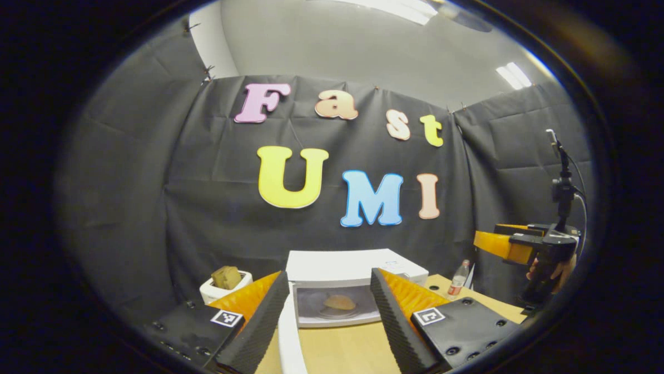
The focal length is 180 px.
Checking: how far is the point at (331, 182) from my camera right now? Roughly is fine. -> 87 cm
Checking: how far is the point at (405, 251) from my camera right now? Roughly is fine. -> 91 cm
Checking: how far is the point at (268, 118) from my camera right now? Roughly is fine. -> 84 cm
Checking: how far is the point at (299, 121) from my camera right now? Roughly is fine. -> 88 cm
Checking: how far is the point at (217, 192) from my camera right now? Roughly is fine. -> 70 cm
Checking: how far is the point at (372, 127) from my camera right now? Roughly is fine. -> 97 cm
The point at (461, 166) is how far from the point at (372, 127)? Roughly is fine. -> 75 cm
